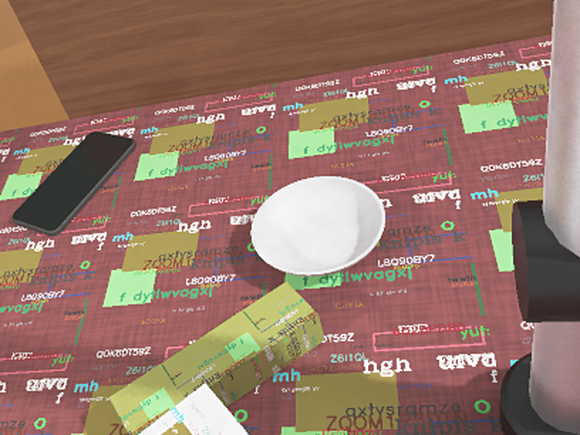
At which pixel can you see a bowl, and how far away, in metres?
(317, 226), 0.655 metres

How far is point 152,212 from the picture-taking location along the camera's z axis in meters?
0.72

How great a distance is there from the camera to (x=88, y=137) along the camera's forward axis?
2.701ft

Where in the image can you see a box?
(225, 358)

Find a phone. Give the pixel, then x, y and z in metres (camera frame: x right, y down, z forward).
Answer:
[73, 182], at (-0.247, -0.040, 0.767)

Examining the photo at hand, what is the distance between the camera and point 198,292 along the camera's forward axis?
63.1 centimetres

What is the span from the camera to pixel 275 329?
1.779ft

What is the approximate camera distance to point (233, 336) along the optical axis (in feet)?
1.78

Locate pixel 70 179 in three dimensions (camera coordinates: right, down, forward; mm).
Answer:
(-252, -44, 772)

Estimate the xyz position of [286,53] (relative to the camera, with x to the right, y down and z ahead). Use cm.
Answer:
(-0.8, -28.0, 119.4)

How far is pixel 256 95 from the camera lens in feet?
2.71

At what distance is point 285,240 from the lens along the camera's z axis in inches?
25.57

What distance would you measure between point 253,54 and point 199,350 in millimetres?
759

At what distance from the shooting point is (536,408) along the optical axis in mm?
463
